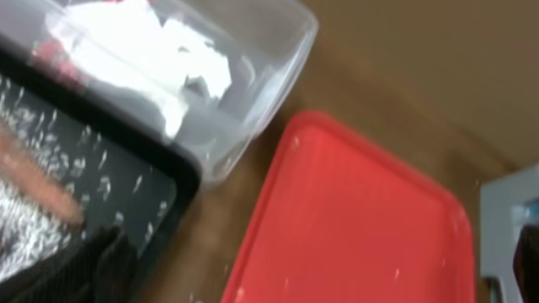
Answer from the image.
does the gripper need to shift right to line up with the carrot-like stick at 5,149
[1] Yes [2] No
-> 2
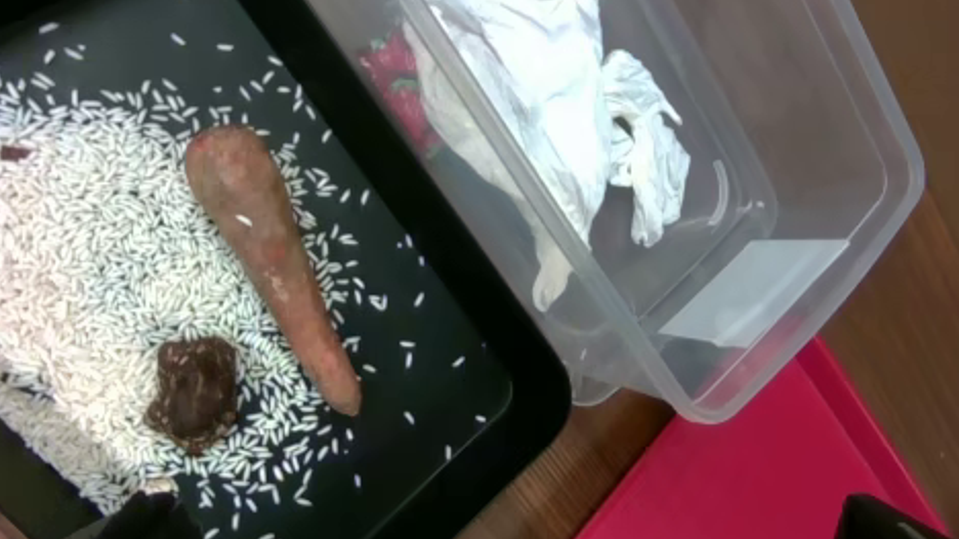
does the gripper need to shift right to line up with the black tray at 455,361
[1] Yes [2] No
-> 2
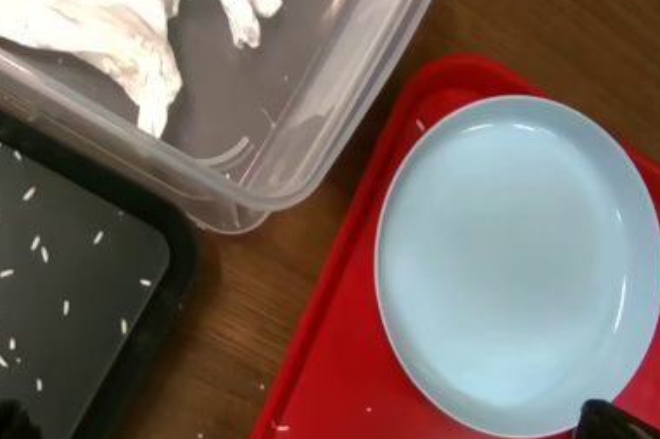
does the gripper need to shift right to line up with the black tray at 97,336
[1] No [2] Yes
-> 1
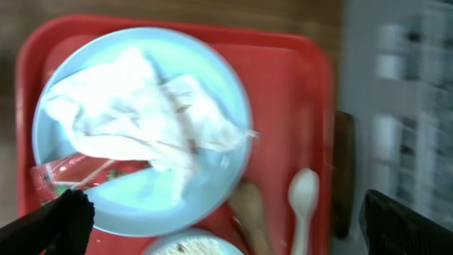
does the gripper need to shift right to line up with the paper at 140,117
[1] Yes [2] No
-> 2
